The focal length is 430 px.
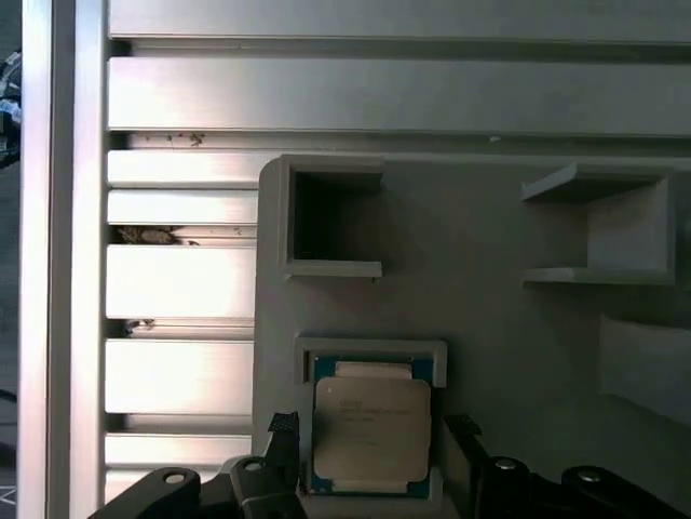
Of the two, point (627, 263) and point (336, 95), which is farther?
point (336, 95)

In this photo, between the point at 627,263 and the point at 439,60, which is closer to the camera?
the point at 627,263

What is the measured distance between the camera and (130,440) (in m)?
0.180

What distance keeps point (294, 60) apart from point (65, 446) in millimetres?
191

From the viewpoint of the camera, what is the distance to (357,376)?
0.159m

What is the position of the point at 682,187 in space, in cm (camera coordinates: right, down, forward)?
(14.0, -3.2, 17.5)

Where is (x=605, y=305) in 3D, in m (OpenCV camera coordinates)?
(0.106, 0.017, 0.173)

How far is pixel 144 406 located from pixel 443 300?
0.133 metres

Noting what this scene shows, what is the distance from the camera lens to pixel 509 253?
0.173 meters

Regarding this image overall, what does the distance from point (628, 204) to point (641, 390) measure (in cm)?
6.7

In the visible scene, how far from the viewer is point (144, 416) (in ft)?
0.596

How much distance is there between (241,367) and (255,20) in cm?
14.7

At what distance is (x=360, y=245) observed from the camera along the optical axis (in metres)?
0.173

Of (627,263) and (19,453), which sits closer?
(627,263)

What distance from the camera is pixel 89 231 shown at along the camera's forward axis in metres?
0.180

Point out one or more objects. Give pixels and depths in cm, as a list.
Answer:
- cpu [369,430]: 15.8 cm
- grey plastic tray [509,358]: 17.3 cm

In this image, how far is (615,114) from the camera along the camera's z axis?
0.180 metres

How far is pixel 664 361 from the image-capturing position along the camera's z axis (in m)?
0.141
